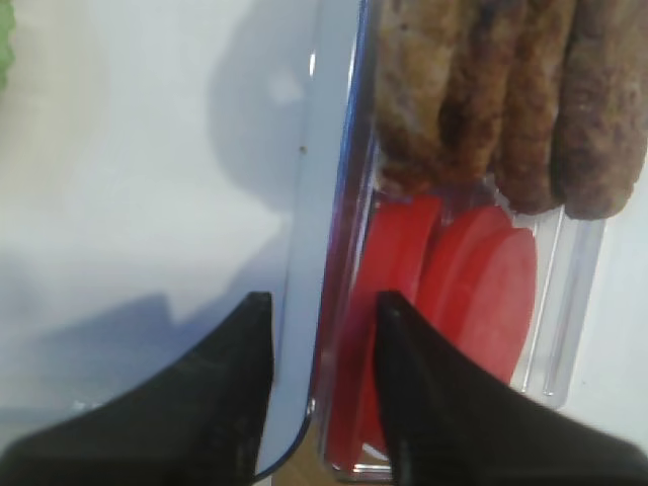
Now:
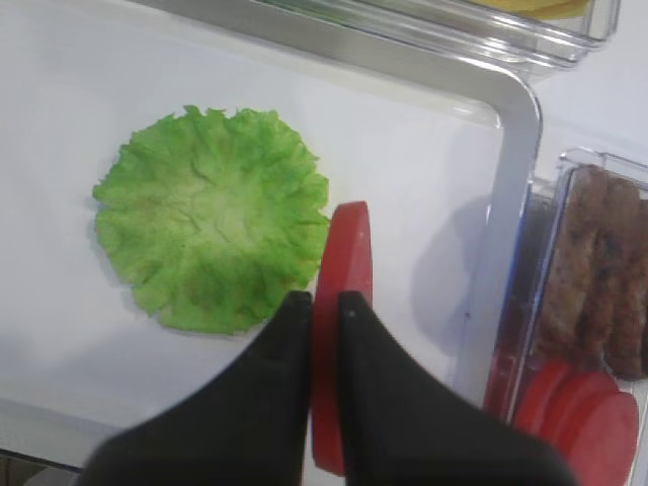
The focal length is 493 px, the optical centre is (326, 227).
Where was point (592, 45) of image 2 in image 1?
out of view
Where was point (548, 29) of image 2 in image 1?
out of view
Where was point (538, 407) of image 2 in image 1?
[389, 271]
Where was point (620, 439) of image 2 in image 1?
[521, 296]
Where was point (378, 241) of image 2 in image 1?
[138, 38]
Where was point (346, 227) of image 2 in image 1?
out of view
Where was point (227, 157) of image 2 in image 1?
out of view
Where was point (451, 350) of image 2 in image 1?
[282, 205]
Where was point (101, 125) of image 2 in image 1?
out of view
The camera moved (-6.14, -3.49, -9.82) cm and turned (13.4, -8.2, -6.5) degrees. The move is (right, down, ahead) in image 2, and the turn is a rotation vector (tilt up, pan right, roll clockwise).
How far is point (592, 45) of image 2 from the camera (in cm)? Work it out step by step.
Match in image 1: out of view, so can't triangulate
Estimated depth ≈ 24.4 cm
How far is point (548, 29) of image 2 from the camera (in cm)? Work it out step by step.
Match in image 1: out of view, so can't triangulate
Estimated depth ≈ 25.1 cm
